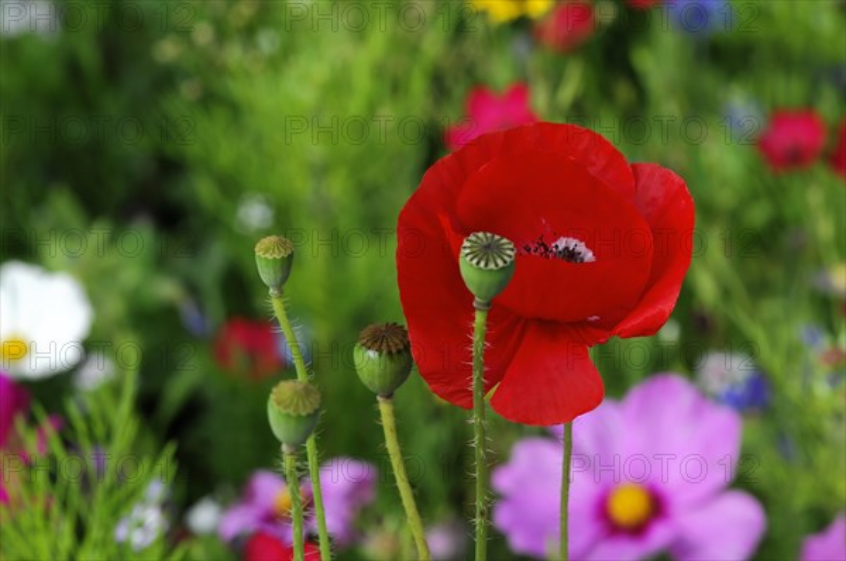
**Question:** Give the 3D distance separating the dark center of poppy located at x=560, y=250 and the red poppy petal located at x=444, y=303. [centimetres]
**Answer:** Best guess: 3.8 cm.

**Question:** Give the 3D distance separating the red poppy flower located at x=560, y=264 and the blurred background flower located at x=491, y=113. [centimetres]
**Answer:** Best guess: 45.1 cm.

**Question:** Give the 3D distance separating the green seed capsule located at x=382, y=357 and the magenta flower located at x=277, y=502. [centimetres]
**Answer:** Best guess: 31.3 cm.

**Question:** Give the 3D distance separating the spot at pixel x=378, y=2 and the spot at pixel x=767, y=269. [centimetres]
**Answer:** Best guess: 28.3 cm.

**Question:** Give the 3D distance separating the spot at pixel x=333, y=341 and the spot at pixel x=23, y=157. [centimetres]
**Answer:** Best guess: 26.6 cm.

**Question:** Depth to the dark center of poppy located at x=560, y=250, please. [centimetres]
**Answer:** I'd say 38.1 cm.

